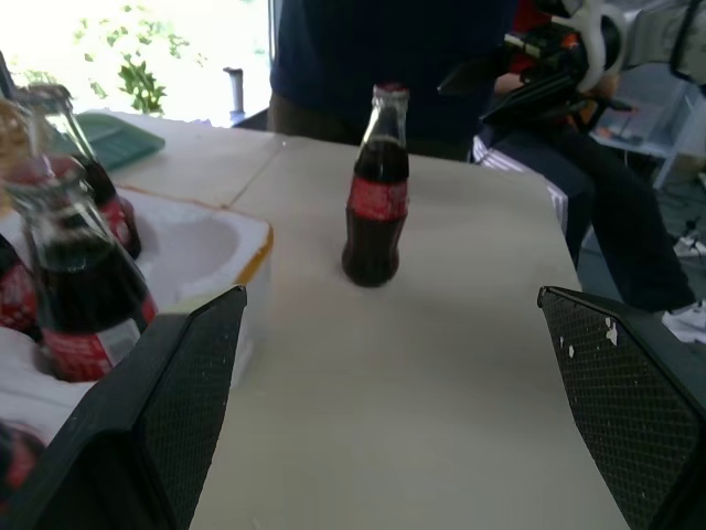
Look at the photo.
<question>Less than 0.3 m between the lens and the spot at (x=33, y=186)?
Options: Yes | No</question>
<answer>Yes</answer>
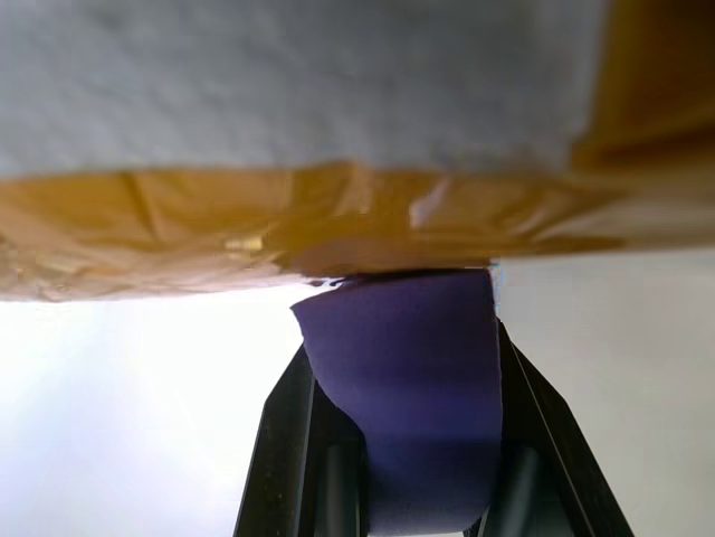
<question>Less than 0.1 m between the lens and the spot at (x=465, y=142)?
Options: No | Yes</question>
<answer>Yes</answer>
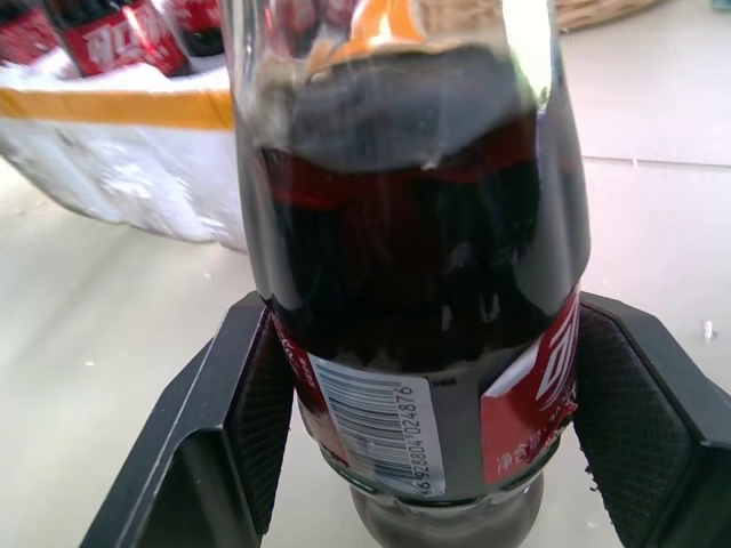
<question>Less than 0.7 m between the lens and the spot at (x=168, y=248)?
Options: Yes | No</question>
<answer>Yes</answer>
